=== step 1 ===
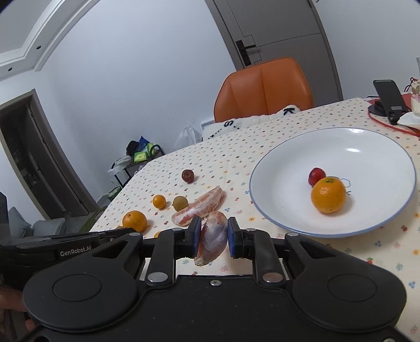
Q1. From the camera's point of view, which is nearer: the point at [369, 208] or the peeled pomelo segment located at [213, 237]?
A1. Out of the point at [369, 208] and the peeled pomelo segment located at [213, 237], closest to the camera is the peeled pomelo segment located at [213, 237].

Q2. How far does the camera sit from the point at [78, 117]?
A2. The point at [78, 117] sits 194.3 cm from the camera.

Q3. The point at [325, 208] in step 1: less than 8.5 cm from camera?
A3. no

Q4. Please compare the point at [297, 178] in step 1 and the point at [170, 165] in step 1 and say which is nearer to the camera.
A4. Of the two, the point at [297, 178] in step 1 and the point at [170, 165] in step 1, the one nearest the camera is the point at [297, 178] in step 1.

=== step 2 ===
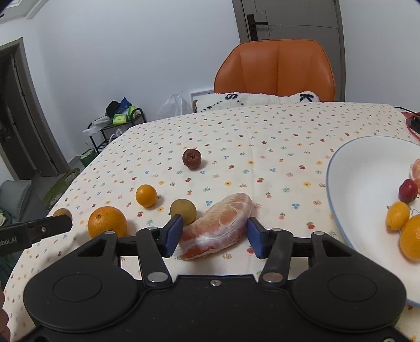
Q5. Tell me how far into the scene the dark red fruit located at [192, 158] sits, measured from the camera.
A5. Looking through the camera, the dark red fruit located at [192, 158] is about 24.7 cm away.

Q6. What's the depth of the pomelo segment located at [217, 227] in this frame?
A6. The distance from the camera to the pomelo segment located at [217, 227] is 12.9 cm.

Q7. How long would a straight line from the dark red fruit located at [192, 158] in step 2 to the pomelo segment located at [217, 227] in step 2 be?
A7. The dark red fruit located at [192, 158] in step 2 and the pomelo segment located at [217, 227] in step 2 sit about 13.4 cm from each other.

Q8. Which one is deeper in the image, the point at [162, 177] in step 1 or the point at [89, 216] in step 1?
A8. Between the point at [89, 216] in step 1 and the point at [162, 177] in step 1, the object deeper in the scene is the point at [89, 216] in step 1.

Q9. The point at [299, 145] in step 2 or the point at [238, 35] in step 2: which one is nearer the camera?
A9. The point at [299, 145] in step 2 and the point at [238, 35] in step 2 differ in depth, and the closer of them is the point at [299, 145] in step 2.

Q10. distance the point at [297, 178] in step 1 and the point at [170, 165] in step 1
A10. From the point at [297, 178] in step 1 to the point at [170, 165] in step 1 it is 35.0 cm.

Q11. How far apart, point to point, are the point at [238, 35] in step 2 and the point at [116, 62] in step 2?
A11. The straight-line distance between the point at [238, 35] in step 2 and the point at [116, 62] in step 2 is 112.1 cm.

